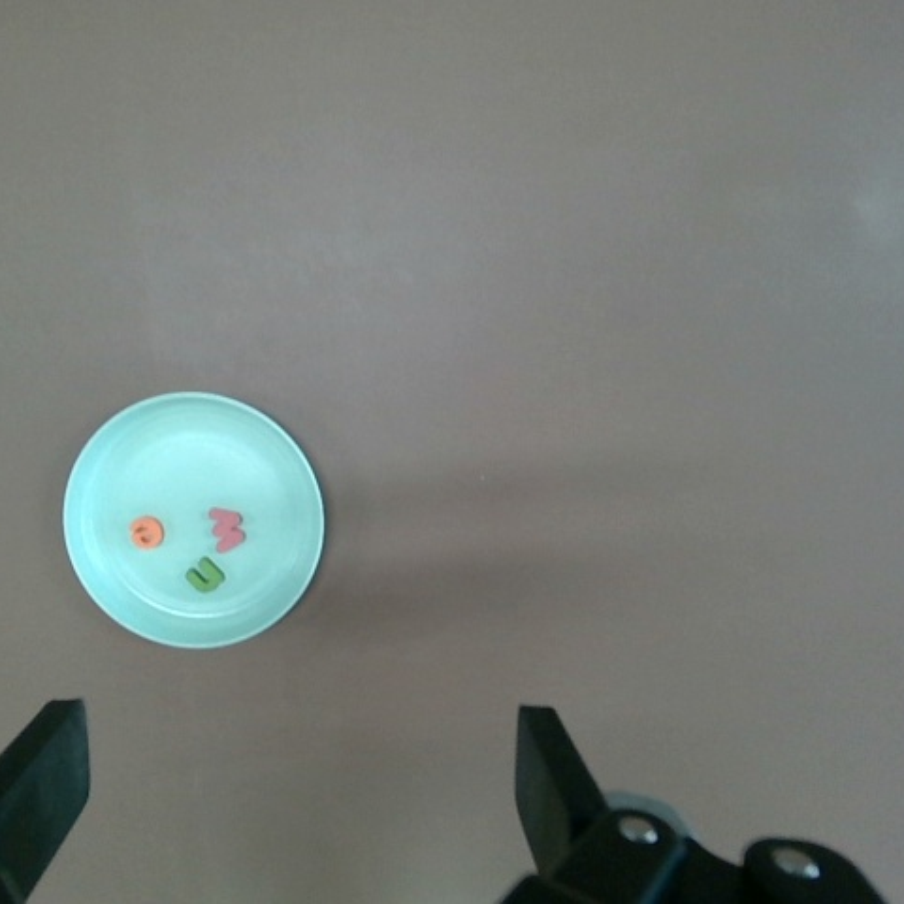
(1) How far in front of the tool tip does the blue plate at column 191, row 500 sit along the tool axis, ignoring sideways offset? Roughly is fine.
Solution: 16 inches
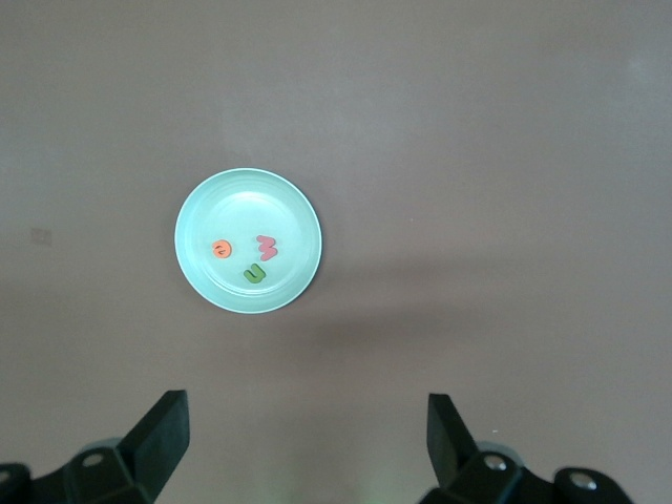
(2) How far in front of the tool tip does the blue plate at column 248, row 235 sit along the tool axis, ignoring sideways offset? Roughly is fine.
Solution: 16 inches
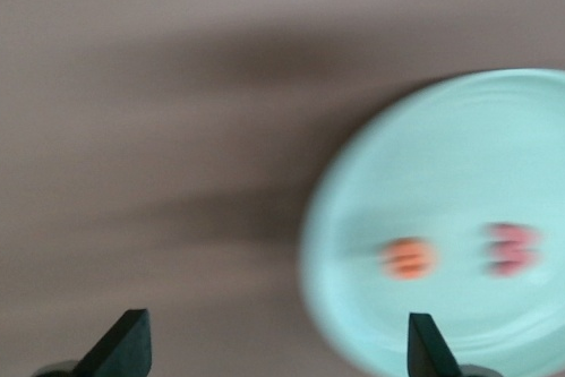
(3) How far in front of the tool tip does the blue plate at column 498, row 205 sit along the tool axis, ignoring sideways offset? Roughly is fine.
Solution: 4 inches
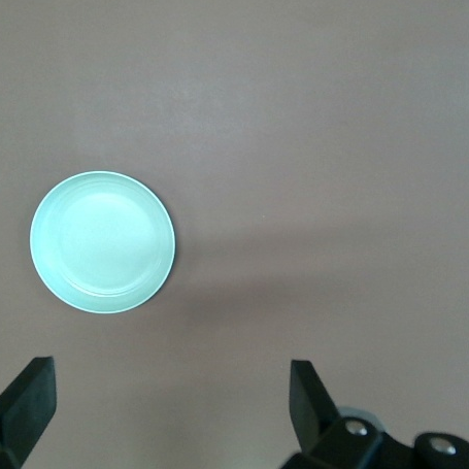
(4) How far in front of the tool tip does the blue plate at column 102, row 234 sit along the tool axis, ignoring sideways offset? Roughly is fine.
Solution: 16 inches
